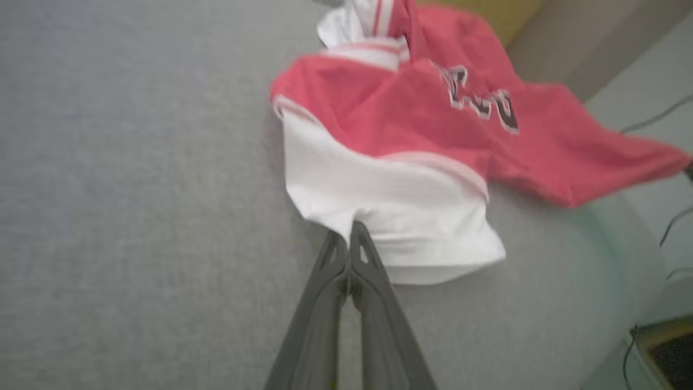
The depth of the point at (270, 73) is 17.9 cm.
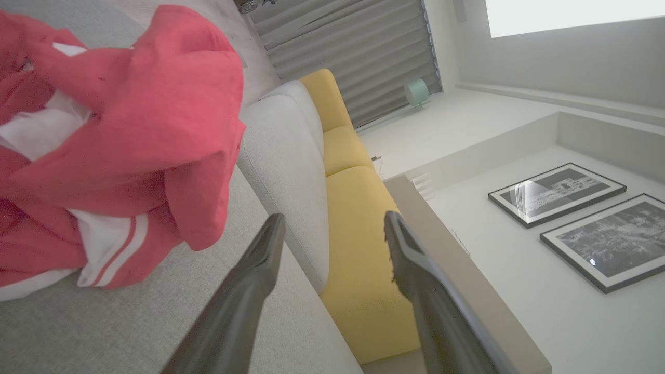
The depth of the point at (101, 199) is 13.6 cm.
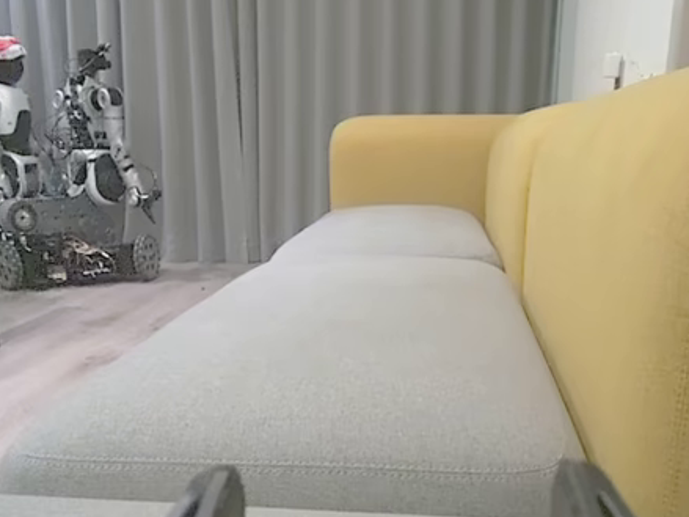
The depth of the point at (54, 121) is 368.4 cm.
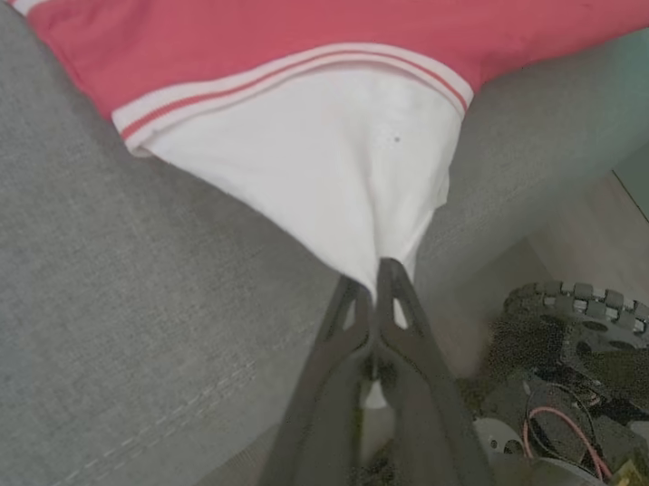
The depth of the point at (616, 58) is 33.0 cm.
